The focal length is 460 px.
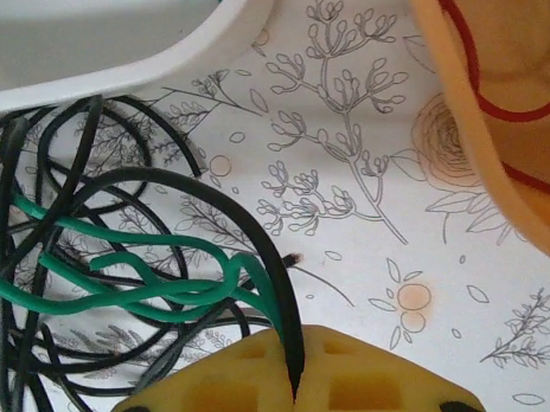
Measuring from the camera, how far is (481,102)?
0.17m

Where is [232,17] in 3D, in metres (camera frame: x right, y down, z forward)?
(-0.011, -0.050, 0.119)

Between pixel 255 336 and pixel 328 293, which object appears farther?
pixel 328 293

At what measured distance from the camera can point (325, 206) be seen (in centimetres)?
18.6

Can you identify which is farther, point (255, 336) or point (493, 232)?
point (493, 232)

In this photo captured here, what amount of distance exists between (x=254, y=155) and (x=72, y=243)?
0.09 meters

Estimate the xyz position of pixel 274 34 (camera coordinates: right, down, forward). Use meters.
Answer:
(0.000, -0.069, 0.182)

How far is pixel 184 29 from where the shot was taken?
18.7cm

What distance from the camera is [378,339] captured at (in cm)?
18.8

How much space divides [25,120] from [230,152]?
9.1 cm

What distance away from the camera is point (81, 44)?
19.6 cm

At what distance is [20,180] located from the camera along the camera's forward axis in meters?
0.21

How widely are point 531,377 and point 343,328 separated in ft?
0.24

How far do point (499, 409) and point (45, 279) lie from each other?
0.20 m

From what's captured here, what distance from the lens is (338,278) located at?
188 mm

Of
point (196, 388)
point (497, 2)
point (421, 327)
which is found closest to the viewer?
point (196, 388)

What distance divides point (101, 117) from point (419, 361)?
0.17 m

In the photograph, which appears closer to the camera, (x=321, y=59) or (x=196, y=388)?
(x=196, y=388)

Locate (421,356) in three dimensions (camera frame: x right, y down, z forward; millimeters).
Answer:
(58, 60, 186)

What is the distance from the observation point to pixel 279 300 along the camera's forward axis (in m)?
0.08

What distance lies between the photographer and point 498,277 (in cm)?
17.7

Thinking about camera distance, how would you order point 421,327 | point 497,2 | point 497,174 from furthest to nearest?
point 421,327 > point 497,2 > point 497,174

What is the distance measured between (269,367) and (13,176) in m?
0.16
